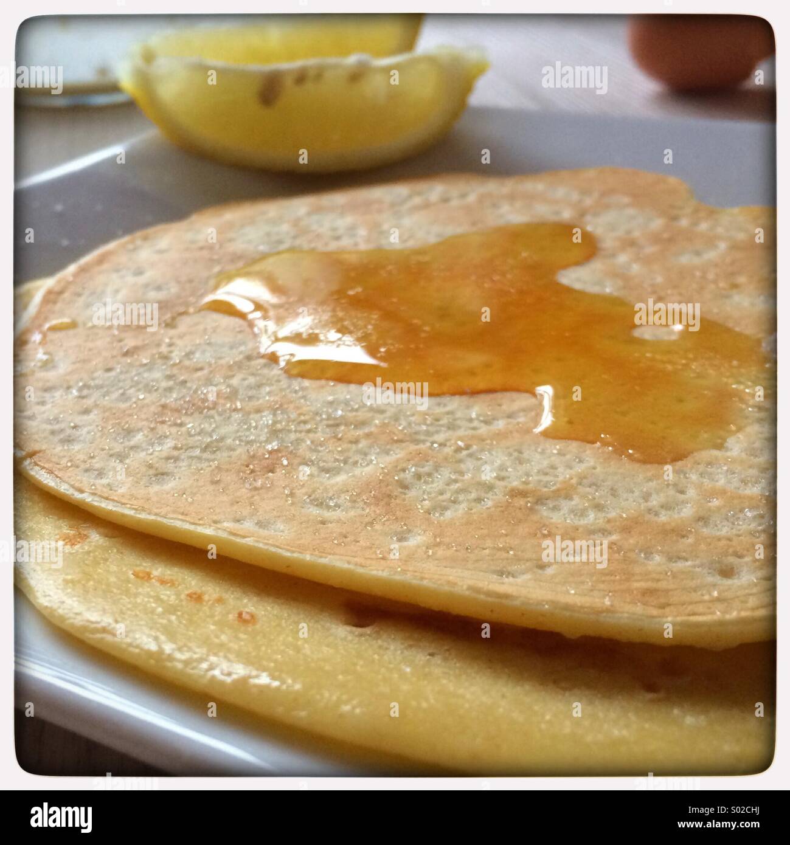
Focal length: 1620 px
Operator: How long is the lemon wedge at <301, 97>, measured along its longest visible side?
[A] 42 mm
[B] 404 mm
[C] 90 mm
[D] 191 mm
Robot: [C]
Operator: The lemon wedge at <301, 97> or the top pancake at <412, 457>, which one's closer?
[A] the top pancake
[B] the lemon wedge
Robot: [A]
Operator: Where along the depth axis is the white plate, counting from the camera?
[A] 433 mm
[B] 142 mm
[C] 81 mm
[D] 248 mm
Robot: [A]
